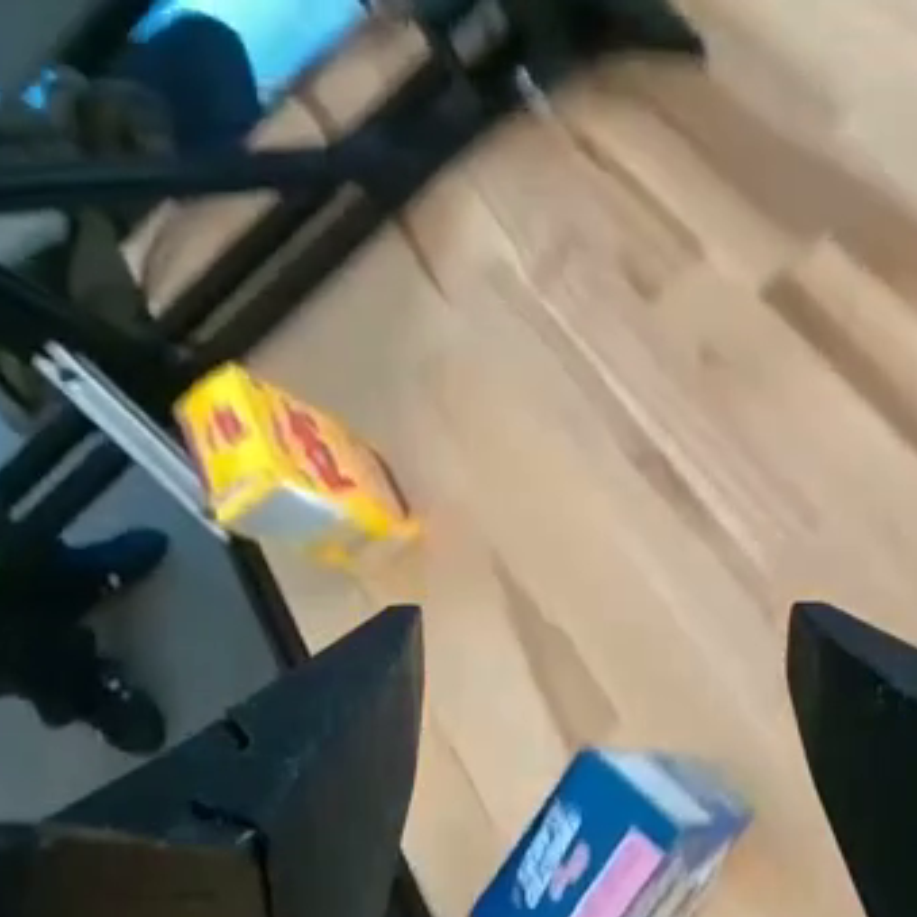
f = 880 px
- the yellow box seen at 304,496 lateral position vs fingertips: 12 cm left
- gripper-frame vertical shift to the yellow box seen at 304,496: 9 cm down
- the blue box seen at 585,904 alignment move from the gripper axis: 1 cm right / 17 cm down
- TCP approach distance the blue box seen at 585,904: 12 cm
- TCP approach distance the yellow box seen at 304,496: 29 cm
